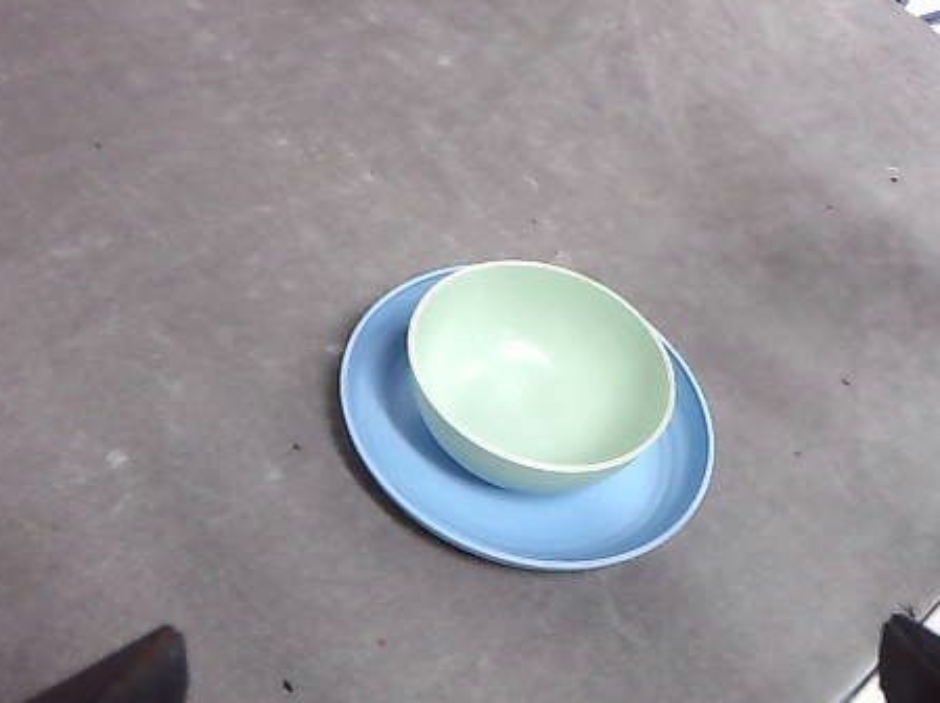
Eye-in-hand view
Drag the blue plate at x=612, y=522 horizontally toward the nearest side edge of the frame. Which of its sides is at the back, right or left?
left
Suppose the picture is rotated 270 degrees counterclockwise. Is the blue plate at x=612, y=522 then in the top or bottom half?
bottom
